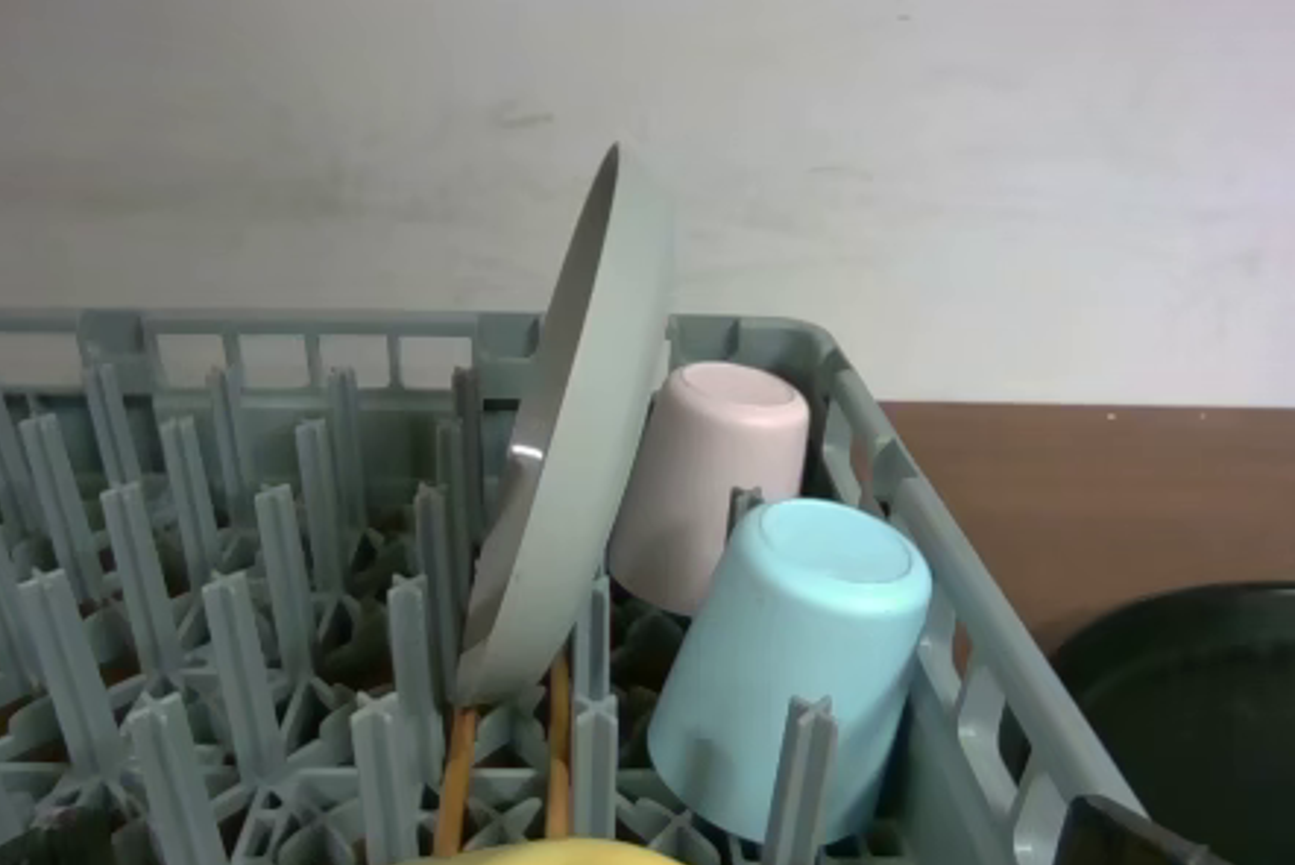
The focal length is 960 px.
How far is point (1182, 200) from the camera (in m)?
0.566
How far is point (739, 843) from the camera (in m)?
0.288
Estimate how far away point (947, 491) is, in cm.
51.6
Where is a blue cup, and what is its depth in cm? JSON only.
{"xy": [810, 620], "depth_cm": 24.9}
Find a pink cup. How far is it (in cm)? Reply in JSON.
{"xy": [725, 432], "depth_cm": 34.5}
